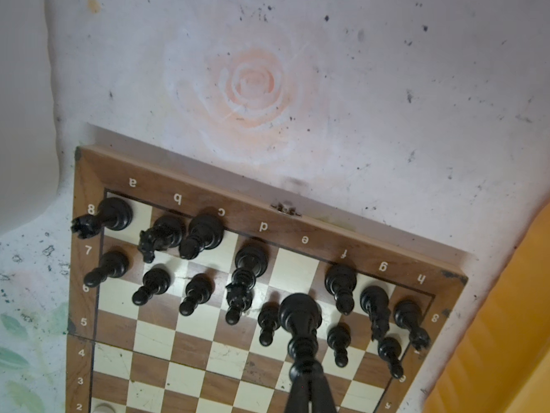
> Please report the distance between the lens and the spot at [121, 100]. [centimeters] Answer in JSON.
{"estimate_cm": 17.5}
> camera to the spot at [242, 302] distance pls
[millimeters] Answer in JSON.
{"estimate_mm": 170}
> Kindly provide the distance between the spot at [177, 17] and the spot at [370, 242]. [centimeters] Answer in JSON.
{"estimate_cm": 15.5}
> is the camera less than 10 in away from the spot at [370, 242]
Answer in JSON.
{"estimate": true}
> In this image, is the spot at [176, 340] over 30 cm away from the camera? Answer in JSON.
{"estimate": false}
